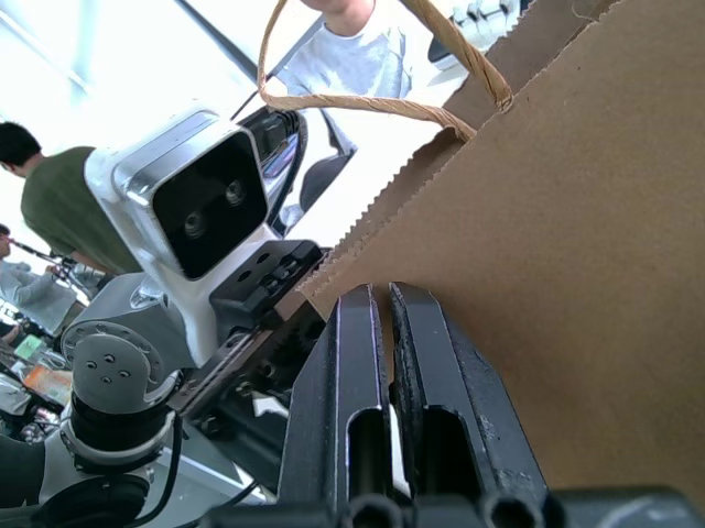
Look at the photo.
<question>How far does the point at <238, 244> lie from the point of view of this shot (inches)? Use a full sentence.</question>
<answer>From where the picture was taken, the point at <238, 244> is about 6.1 in away.</answer>
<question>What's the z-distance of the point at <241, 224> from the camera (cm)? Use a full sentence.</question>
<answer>Relative to the camera, the point at <241, 224> sits at a depth of 15.1 cm.</answer>
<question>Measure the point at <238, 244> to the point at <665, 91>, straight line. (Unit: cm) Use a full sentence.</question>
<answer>The distance separating the point at <238, 244> and the point at <665, 91> is roughly 12.6 cm.</answer>
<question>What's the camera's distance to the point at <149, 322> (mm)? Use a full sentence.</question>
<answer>The point at <149, 322> lies at roughly 214 mm from the camera.</answer>
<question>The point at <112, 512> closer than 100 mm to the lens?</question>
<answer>no</answer>
